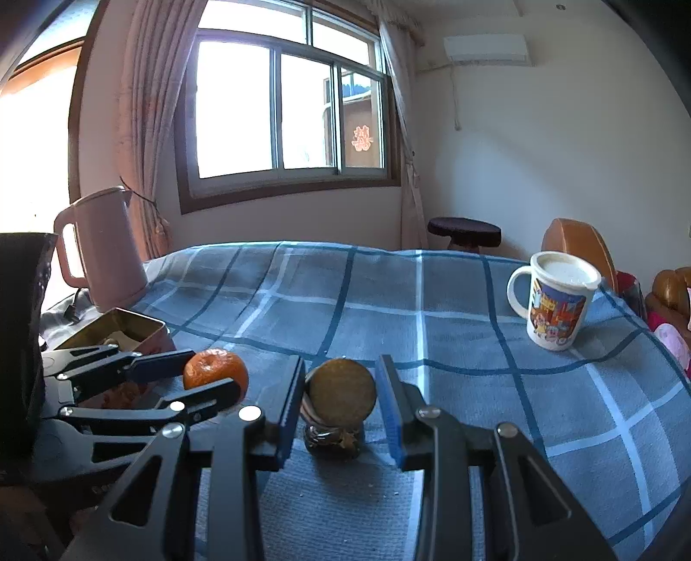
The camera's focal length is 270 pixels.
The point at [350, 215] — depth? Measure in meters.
1.903 meters
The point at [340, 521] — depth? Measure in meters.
0.115 meters
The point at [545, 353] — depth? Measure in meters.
0.234 meters
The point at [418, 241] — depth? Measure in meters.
2.380 meters
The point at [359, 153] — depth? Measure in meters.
1.971 meters
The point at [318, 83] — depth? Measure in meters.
1.428 meters
